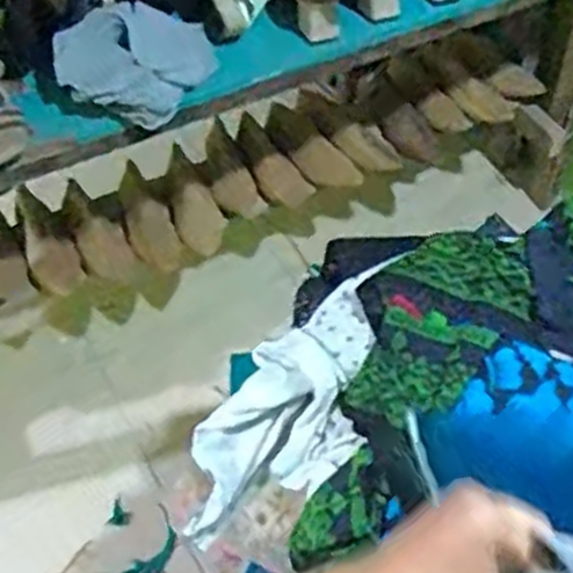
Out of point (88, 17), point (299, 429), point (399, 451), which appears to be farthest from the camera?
point (88, 17)

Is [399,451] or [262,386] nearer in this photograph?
[399,451]

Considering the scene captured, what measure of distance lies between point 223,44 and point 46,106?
0.239m

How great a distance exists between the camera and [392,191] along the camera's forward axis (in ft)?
6.081

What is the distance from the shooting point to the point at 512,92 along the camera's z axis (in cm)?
165.8

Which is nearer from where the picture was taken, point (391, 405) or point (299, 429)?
point (391, 405)

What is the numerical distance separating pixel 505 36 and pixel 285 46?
531 millimetres

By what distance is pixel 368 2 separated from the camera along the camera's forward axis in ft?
3.967

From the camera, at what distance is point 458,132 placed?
1.682 metres

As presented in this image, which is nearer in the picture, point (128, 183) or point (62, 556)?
point (62, 556)

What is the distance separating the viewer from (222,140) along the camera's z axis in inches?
63.76

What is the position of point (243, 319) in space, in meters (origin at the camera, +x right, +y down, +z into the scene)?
(-0.078, 0.060, 1.618)

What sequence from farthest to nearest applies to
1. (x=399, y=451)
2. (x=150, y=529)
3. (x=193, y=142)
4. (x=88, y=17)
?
(x=193, y=142) > (x=150, y=529) > (x=88, y=17) > (x=399, y=451)

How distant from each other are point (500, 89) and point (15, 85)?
0.897 m

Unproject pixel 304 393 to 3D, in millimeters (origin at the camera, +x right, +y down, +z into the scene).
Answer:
(19, 112, 926)

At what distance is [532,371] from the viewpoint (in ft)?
2.670

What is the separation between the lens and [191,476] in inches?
56.63

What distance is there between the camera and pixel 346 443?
2.895ft

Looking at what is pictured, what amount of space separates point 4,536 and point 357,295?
2.738ft

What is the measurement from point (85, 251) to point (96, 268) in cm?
3.5

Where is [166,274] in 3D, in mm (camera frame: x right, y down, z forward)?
(-212, -22, 1574)

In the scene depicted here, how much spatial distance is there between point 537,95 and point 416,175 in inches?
13.55

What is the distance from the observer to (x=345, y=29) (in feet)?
4.037
